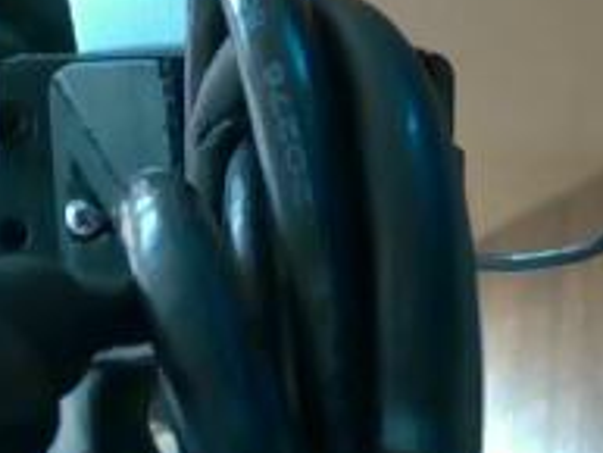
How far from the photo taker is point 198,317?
0.284 feet

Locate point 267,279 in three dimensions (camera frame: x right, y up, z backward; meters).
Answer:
(-0.003, -0.005, -0.089)

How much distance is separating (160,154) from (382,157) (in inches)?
3.51

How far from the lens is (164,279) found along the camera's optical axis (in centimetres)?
8.8

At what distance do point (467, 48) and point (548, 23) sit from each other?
0.07m

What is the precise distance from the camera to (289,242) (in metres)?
0.09

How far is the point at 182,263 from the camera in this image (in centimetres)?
8.8

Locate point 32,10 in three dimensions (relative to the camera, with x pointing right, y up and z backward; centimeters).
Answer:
(-7.0, 5.6, -26.4)

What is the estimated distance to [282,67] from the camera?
0.09 meters

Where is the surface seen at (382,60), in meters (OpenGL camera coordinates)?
(0.007, 0.015, -0.092)

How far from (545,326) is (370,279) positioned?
747mm

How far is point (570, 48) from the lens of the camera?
863mm

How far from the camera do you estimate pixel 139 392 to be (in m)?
0.09

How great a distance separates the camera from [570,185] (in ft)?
3.07

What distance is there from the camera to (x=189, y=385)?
0.09m

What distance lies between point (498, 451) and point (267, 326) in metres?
0.68
